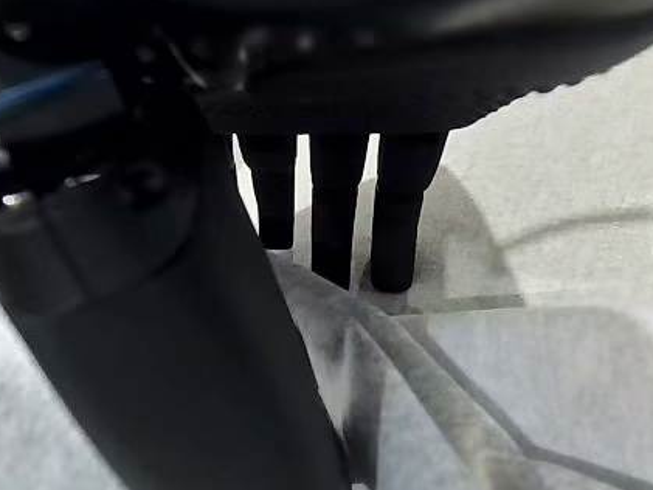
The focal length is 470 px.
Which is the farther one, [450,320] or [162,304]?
[450,320]

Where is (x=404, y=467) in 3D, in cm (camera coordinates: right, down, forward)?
(1.8, 5.2, 10.8)

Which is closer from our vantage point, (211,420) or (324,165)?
(211,420)

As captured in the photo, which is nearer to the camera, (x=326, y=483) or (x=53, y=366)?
(x=53, y=366)

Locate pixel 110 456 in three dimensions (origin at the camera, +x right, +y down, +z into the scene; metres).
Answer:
(-0.035, 0.035, 0.071)

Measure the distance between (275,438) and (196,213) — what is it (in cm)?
4.3

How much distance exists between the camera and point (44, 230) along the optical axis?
5.3cm

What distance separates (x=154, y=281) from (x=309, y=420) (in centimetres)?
4.3

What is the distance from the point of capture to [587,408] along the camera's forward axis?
12.0cm

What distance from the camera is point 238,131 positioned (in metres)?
0.074

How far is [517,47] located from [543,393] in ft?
0.308

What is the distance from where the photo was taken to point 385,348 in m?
0.123

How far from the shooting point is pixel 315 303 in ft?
0.401

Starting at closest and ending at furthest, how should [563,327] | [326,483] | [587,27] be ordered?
[587,27] < [326,483] < [563,327]

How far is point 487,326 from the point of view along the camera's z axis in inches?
5.19

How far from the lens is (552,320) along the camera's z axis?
0.133 m

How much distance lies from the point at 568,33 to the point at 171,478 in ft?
0.276

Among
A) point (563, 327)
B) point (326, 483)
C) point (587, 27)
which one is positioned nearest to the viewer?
point (587, 27)

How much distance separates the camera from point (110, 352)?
62 mm

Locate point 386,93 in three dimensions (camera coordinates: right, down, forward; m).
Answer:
(0.008, -0.020, 0.065)

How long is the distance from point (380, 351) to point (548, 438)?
0.045 metres

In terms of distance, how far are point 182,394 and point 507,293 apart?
11.7 cm

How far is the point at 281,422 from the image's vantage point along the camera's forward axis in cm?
7.9
